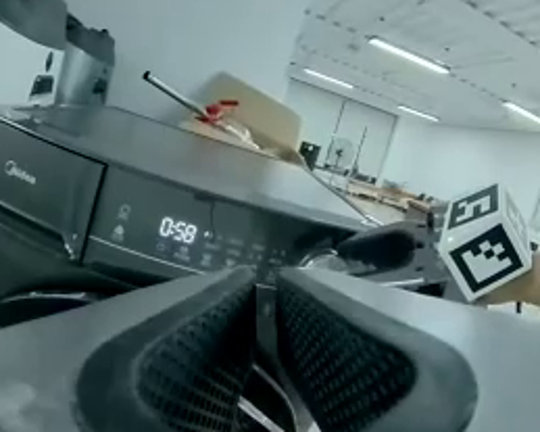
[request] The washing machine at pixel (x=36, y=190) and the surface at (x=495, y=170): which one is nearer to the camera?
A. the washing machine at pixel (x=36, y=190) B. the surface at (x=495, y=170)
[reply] A.
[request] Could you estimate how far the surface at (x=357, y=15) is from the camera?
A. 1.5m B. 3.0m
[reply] B.
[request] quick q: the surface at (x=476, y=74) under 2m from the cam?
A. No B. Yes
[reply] A.
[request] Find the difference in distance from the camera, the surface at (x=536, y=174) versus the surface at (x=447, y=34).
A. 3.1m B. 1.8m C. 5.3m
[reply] B.
